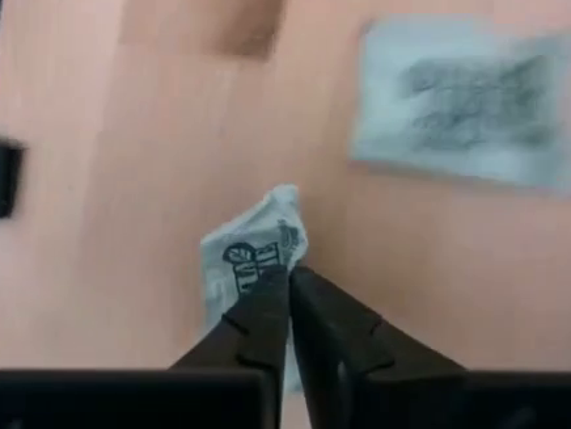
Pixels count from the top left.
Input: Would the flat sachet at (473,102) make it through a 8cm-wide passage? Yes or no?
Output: yes
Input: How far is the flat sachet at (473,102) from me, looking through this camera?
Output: 9.8cm
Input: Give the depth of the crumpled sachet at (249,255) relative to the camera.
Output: 11.4cm
